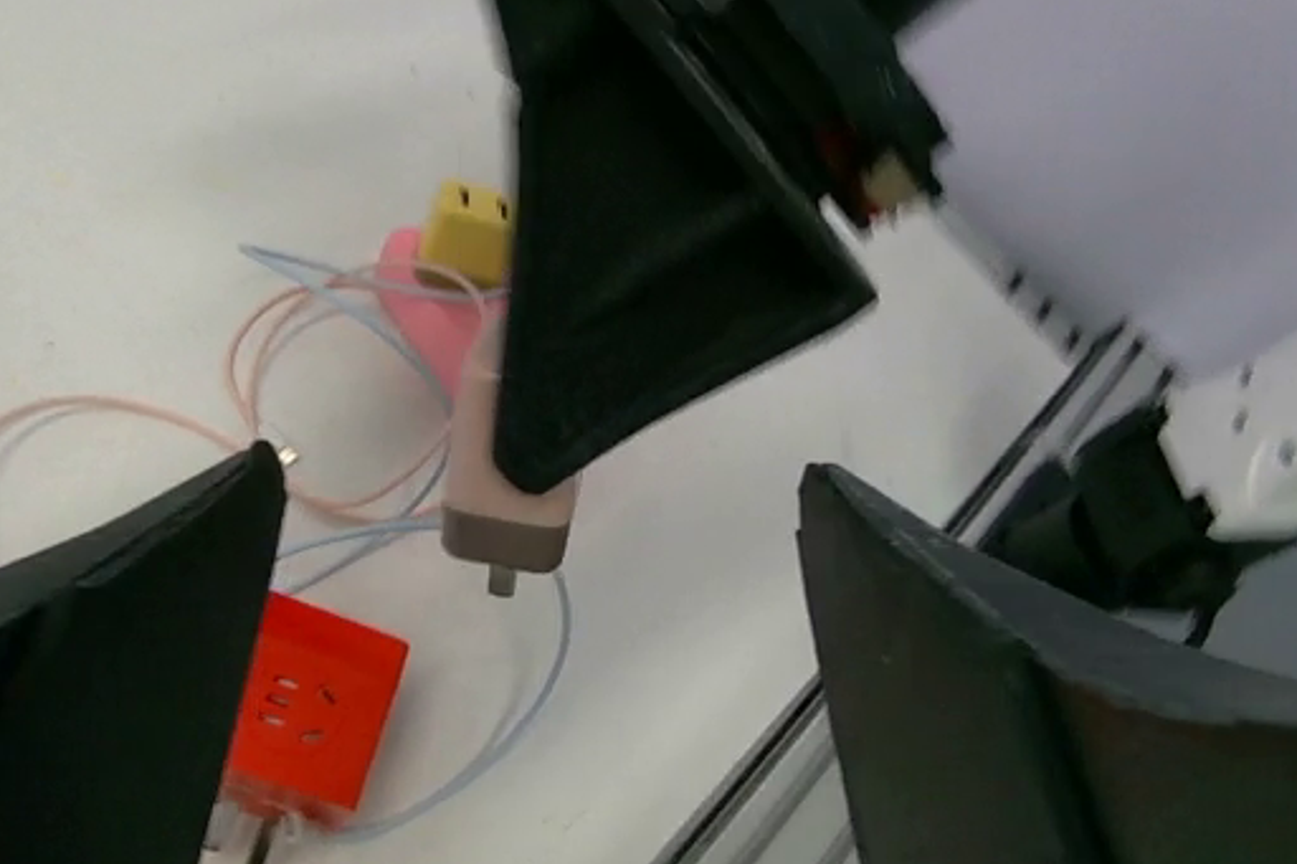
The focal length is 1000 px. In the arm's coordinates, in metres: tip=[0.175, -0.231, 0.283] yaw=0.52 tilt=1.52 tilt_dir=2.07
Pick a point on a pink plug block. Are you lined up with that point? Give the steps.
Pink plug block: at (439, 328)
Going straight down, the gripper lands at: (292, 793)
Offset right in the image ≈ 0.033 m
Offset up in the image ≈ 0.209 m
Image right, in the arm's axes = (cos(yaw), sin(yaw)) = (cos(0.52), sin(0.52)) = (0.868, 0.497)
Image up, in the arm's axes = (-sin(yaw), cos(yaw)) = (-0.497, 0.868)
Move = offset right · image right + offset up · image up = 0.033 · (0.868, 0.497) + 0.209 · (-0.497, 0.868) = (-0.075, 0.198) m
New position = tip + move = (0.175, -0.231) + (-0.075, 0.198) = (0.100, -0.033) m
Distance to move = √((-0.075)² + 0.198²) = 0.212 m
Lined up (within 0.02 m)? 0.212 ≥ 0.02, so no
